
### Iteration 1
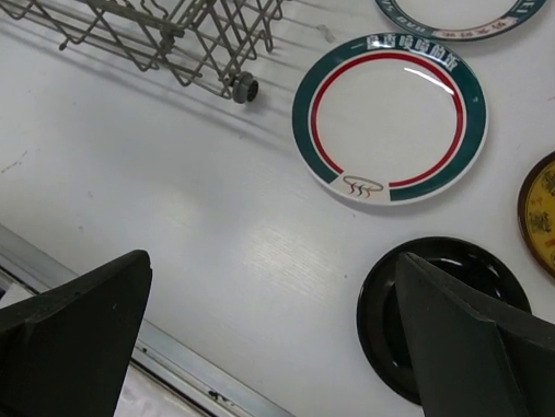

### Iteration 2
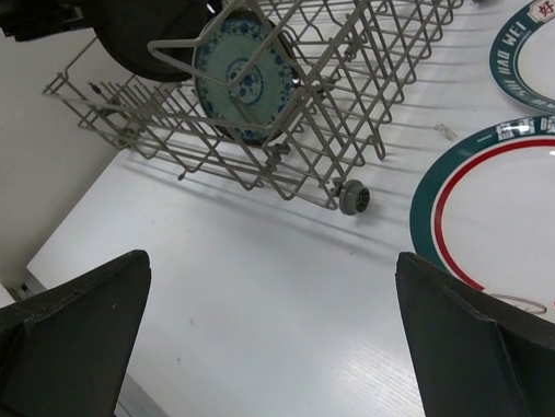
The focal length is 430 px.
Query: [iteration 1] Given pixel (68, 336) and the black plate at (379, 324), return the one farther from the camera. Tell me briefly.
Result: Probably the black plate at (379, 324).
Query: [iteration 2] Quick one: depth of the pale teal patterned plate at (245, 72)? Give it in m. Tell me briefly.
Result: Close to 0.293 m.
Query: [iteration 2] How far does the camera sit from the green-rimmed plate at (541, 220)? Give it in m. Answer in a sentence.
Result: It's 0.338 m away.
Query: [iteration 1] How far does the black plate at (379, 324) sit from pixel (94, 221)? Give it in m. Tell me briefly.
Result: Somewhere around 0.332 m.
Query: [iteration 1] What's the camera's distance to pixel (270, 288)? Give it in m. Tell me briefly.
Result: Estimated at 0.431 m.
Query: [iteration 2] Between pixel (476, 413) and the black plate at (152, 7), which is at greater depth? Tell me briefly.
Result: Farther: the black plate at (152, 7)
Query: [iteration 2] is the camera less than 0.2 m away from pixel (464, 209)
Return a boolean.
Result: False
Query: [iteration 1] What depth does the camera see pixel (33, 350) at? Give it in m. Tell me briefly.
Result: About 0.084 m from the camera.
